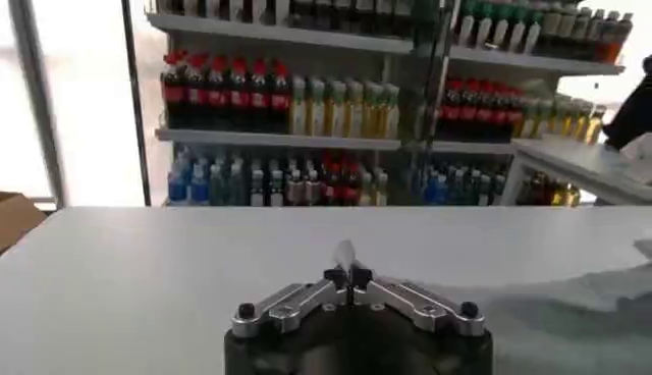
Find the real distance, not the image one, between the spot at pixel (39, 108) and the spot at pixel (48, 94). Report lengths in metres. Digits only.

0.08

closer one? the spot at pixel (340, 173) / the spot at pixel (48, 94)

spot at pixel (340, 173)

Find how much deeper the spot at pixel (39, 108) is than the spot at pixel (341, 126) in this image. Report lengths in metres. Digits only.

0.32

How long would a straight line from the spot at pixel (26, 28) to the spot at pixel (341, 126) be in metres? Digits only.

1.47

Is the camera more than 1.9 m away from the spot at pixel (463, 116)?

no

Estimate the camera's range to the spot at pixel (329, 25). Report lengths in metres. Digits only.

1.20

